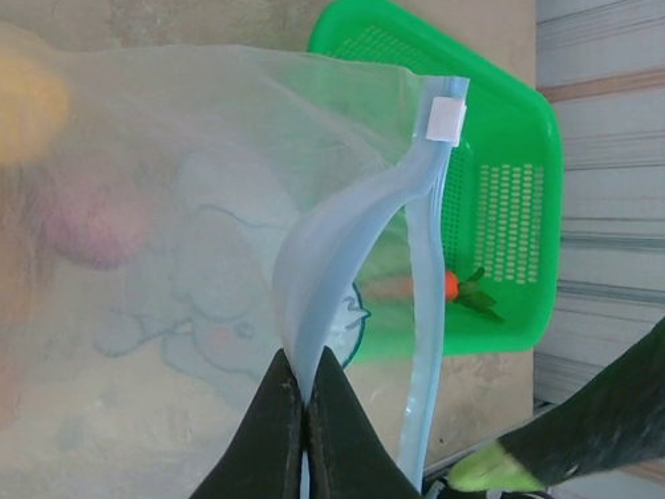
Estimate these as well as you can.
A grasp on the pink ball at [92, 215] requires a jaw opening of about 3 inches.
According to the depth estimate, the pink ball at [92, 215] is 13 inches from the camera.
